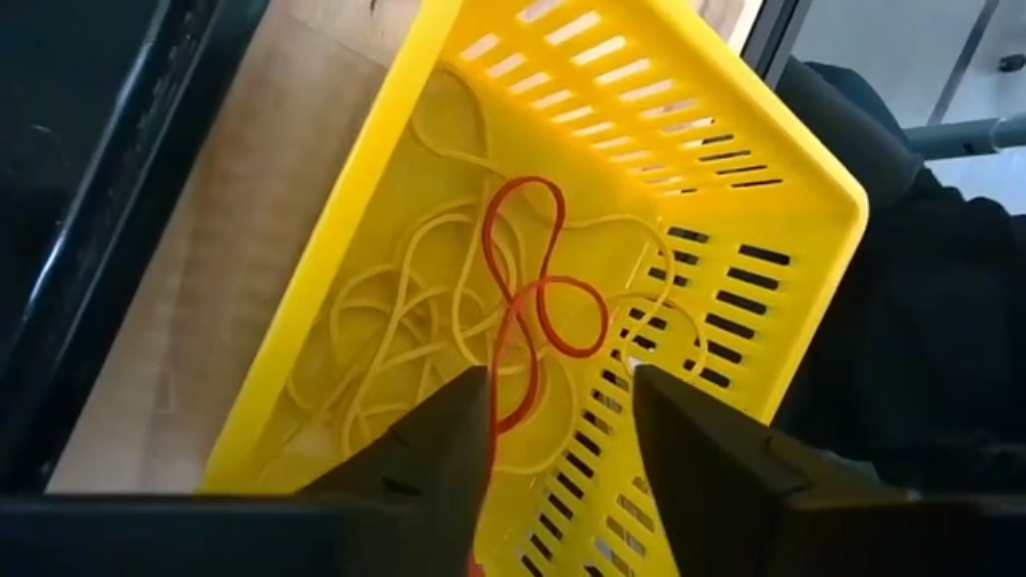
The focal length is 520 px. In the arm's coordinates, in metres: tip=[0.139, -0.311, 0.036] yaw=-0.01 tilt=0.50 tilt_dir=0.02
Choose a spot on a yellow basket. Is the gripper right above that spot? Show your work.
Yellow basket: at (802, 209)
Where the gripper would land: (491, 325)
Gap right in the picture ≈ 0.064 m
Gap up in the picture ≈ 0.033 m
Picture right, in the arm's axes = (cos(yaw), sin(yaw)) = (cos(-0.01), sin(-0.01)) = (1.000, -0.010)
Picture up, in the arm's axes = (-sin(yaw), cos(yaw)) = (0.010, 1.000)
Move = gap right * picture right + gap up * picture up = 0.064 * (1.000, -0.010) + 0.033 * (0.010, 1.000) = (0.064, 0.032) m
Goal = tip + move = (0.139, -0.311) + (0.064, 0.032) = (0.203, -0.279) m
Length of the move = sqrt(0.064^2 + 0.032^2) = 0.072 m
Lined up (within 0.02 m)? 0.072 >= 0.02, so no
